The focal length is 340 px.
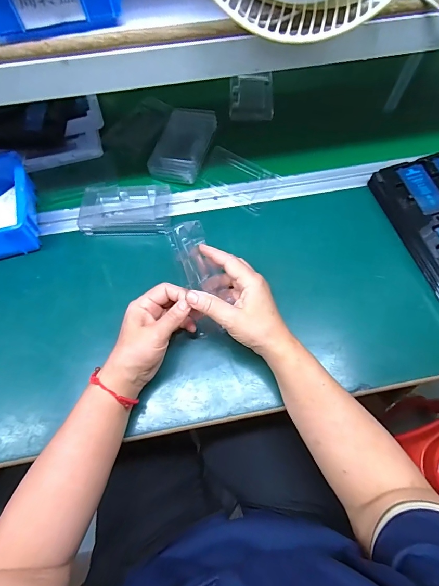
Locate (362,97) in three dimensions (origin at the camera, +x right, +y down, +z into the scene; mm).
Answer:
(358, -487, 863)

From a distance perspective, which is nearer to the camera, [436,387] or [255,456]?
[255,456]

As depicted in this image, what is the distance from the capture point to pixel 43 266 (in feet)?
1.57

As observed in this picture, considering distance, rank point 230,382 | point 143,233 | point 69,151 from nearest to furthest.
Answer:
1. point 230,382
2. point 143,233
3. point 69,151

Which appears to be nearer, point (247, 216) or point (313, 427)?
point (313, 427)

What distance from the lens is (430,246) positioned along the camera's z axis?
18.68 inches

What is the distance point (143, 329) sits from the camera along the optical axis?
0.36 m

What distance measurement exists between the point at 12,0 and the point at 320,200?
41.4cm

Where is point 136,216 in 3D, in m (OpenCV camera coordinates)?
(-0.123, -0.112, 0.510)

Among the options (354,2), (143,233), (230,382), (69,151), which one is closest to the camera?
(354,2)

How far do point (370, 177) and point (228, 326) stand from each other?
0.34m

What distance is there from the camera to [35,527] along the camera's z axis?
325mm

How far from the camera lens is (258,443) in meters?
0.50

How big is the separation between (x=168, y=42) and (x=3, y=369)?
417 millimetres

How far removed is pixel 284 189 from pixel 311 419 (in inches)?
13.33

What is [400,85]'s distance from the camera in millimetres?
813

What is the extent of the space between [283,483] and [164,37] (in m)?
0.55

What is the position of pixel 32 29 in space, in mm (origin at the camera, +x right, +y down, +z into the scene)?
(-164, -231, 307)

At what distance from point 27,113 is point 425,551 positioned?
70.9cm

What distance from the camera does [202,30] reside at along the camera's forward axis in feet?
1.09

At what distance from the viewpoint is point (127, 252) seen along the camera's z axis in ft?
1.59

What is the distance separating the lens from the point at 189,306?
0.38 m

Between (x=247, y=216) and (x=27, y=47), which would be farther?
(x=247, y=216)
